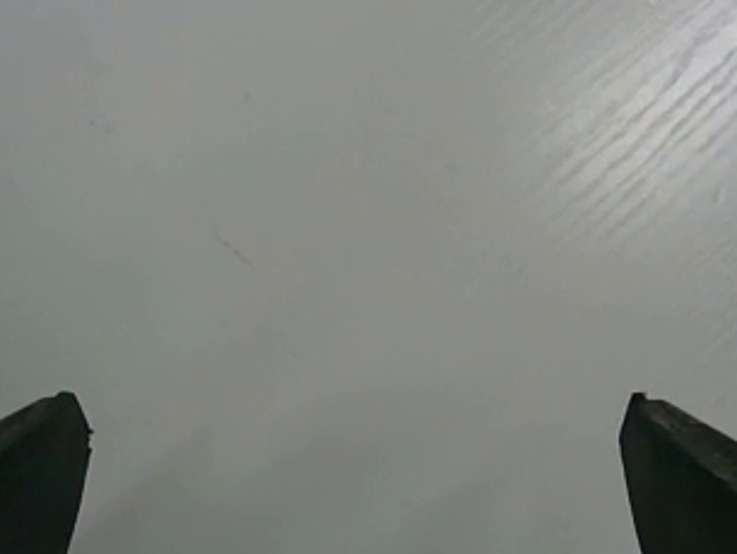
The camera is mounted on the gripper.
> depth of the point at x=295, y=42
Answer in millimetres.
About 283 mm.
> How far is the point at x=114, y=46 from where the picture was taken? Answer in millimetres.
About 291 mm.
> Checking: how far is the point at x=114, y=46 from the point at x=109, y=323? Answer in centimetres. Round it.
About 8 cm.
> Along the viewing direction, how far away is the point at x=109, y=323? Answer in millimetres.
About 290 mm.
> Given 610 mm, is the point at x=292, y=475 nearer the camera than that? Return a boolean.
True
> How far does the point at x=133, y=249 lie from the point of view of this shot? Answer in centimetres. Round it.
About 29 cm.
